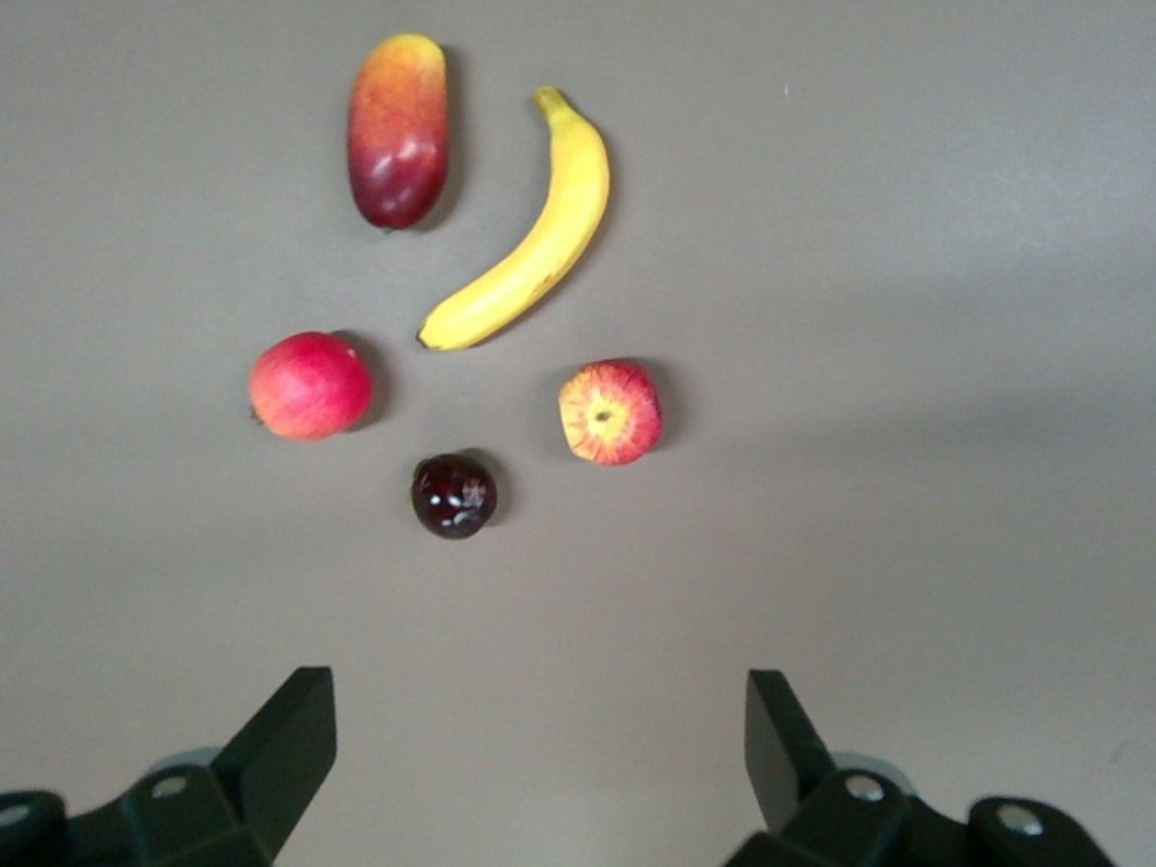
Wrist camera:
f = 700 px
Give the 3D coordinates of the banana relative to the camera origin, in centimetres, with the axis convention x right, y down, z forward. (-4.5, -10.3, 46.1)
